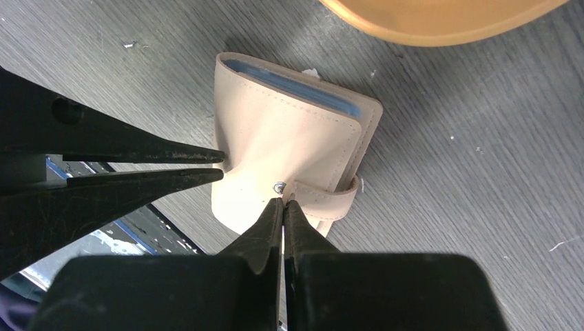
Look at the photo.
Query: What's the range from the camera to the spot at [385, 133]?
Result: 13.9 centimeters.
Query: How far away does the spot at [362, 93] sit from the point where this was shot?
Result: 13.2 centimeters.
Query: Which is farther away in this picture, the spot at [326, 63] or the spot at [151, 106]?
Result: The spot at [151, 106].
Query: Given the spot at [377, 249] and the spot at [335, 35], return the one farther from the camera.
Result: The spot at [377, 249].
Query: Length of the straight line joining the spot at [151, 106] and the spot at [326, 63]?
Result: 11.6 centimeters.
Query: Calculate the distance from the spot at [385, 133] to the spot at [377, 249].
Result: 8.3 centimeters.
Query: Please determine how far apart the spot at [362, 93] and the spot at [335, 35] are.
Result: 2.7 centimeters.
